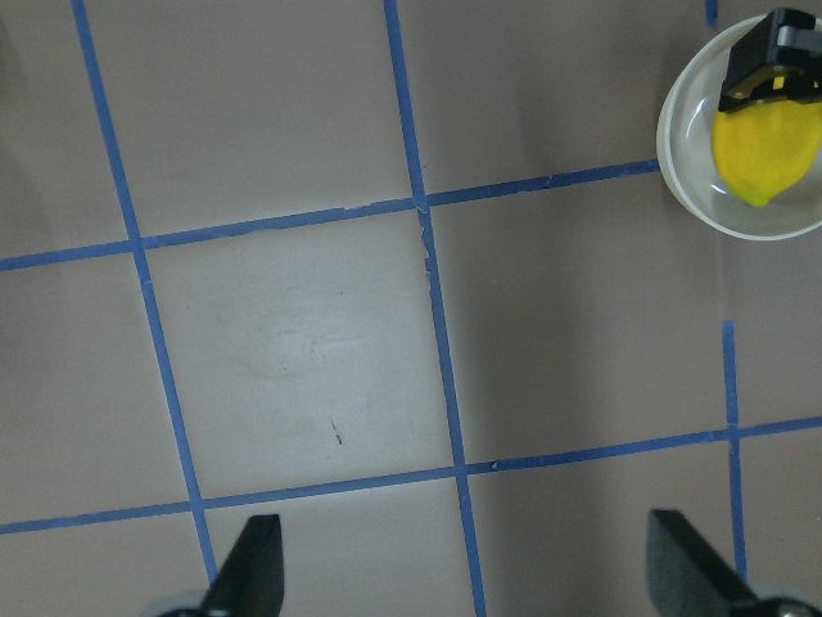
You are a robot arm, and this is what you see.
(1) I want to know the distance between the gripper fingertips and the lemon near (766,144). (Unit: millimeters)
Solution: Roughly 387 millimeters
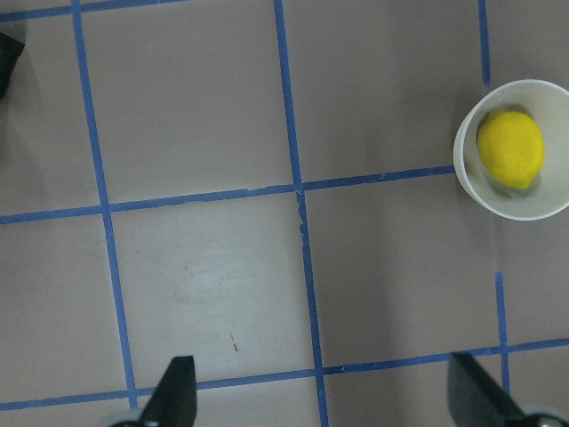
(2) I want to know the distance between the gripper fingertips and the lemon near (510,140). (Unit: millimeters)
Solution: Roughly 401 millimeters
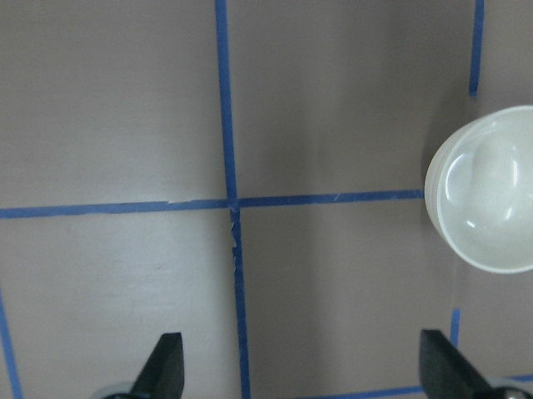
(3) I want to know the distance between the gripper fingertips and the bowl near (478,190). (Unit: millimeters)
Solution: Roughly 318 millimeters
